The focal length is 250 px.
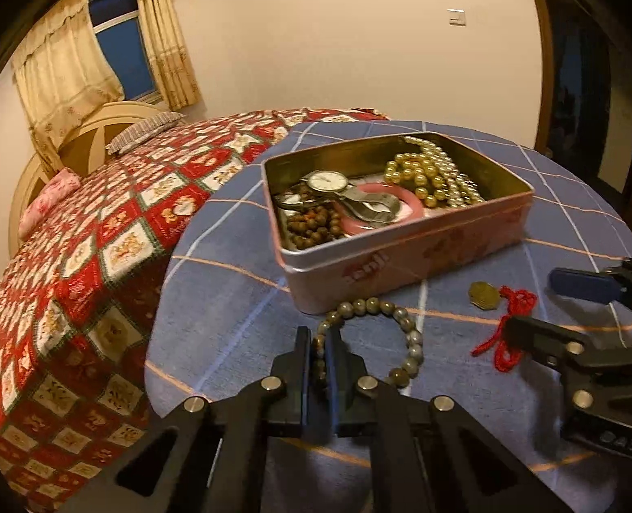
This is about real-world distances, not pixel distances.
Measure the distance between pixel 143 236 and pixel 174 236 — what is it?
0.154 feet

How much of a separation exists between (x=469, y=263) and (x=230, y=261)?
0.172 m

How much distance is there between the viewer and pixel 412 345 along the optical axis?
114 mm

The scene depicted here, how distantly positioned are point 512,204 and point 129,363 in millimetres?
487

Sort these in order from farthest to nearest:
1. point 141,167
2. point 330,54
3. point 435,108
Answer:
point 330,54 → point 435,108 → point 141,167

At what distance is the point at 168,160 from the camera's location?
0.522m

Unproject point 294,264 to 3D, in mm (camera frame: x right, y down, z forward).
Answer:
(-10, 4, 119)

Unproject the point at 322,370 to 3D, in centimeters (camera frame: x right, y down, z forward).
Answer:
(0.3, 5.3, 10.8)

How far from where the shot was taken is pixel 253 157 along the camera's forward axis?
1.226 feet

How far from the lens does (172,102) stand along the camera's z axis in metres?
1.521

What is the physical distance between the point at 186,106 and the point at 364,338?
7.781ft

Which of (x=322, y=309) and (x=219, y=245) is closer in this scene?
(x=322, y=309)

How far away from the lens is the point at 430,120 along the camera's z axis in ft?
3.710

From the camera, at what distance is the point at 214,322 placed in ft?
0.441

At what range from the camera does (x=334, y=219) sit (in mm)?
182

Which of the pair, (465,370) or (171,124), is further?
(171,124)

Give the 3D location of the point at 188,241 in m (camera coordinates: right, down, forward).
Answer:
(-0.116, -0.015, 0.206)

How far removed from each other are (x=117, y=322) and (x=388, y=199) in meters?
0.353

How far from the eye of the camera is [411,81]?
3.426ft

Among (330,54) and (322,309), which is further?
(330,54)

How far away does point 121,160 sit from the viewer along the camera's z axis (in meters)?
1.044

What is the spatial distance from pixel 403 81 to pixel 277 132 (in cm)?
113.3

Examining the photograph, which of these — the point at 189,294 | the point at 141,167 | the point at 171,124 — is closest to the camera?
the point at 189,294
